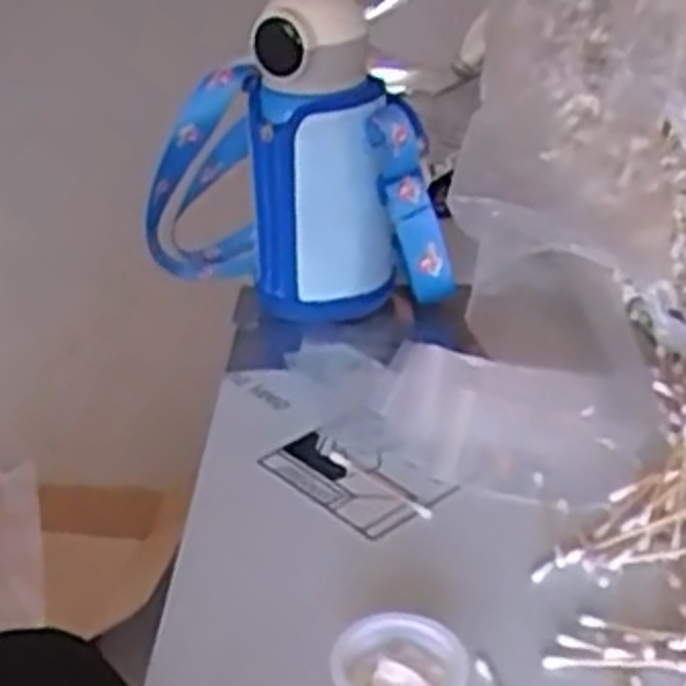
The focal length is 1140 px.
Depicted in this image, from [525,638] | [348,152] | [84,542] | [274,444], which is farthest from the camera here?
[84,542]

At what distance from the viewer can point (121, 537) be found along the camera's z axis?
4.177ft

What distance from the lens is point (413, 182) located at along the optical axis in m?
0.73

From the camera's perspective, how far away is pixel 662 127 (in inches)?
25.83

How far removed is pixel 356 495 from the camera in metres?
0.60

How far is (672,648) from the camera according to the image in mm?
490

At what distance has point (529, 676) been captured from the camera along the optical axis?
1.605 feet

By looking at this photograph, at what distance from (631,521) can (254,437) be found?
0.704ft

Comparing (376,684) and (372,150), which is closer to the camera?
(376,684)

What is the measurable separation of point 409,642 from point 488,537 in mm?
106

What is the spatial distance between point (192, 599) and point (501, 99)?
1.372ft

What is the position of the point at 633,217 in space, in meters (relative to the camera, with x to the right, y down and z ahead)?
(0.169, -0.073, 0.670)

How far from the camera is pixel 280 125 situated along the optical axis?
2.330 feet

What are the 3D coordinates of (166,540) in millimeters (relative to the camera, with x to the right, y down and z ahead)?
(-197, 219, 1262)

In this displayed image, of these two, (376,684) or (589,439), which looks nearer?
(376,684)

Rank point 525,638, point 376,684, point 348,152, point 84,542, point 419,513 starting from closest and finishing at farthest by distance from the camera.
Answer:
1. point 376,684
2. point 525,638
3. point 419,513
4. point 348,152
5. point 84,542

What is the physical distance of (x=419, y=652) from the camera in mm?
473

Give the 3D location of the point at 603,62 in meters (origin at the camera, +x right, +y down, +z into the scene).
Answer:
(0.163, -0.176, 0.720)

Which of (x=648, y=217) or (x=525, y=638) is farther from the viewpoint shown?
(x=648, y=217)

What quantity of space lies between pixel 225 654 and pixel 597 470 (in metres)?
0.22

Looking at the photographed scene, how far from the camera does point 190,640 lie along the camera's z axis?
20.52 inches

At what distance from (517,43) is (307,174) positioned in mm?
182

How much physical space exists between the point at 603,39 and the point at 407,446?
291mm
